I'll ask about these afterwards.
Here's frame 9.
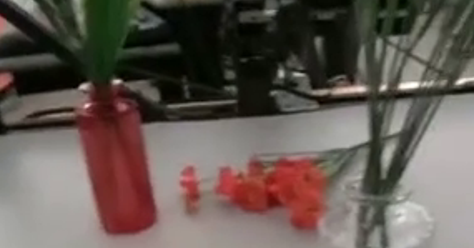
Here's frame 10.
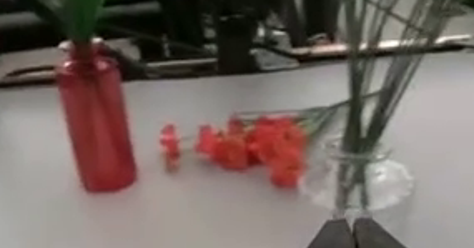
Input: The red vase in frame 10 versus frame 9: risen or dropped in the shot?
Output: Risen.
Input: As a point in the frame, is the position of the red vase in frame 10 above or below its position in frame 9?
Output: Above.
